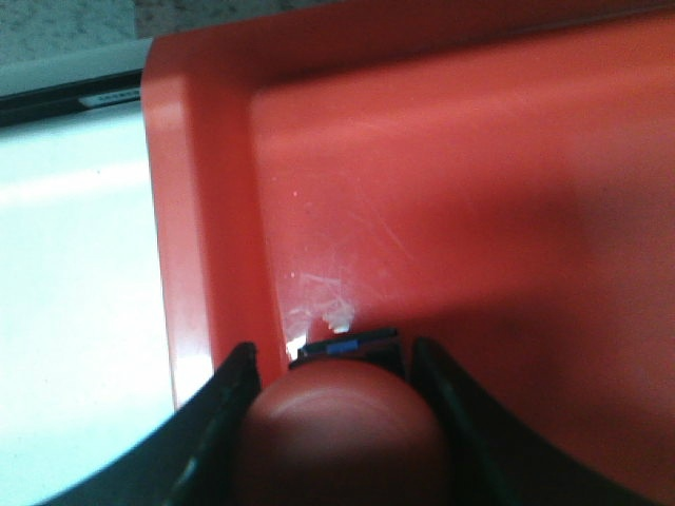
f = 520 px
distance from camera to pixel (285,490) ... 8.1 cm
line length pixel (104,295) to pixel (418,258) ... 10.6 cm
distance from camera to pixel (104,295) ... 17.7 cm
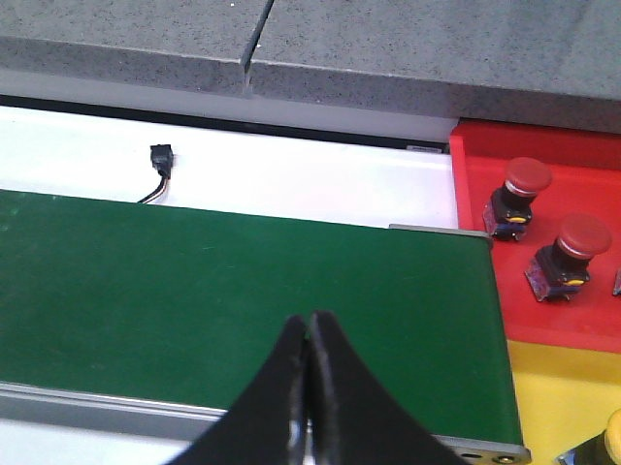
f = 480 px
distance from camera to pixel (467,176) ... 45.9 cm
line length pixel (99,93) to pixel (343,166) ... 28.1 cm
distance from camera to pixel (343,166) ... 50.8 cm
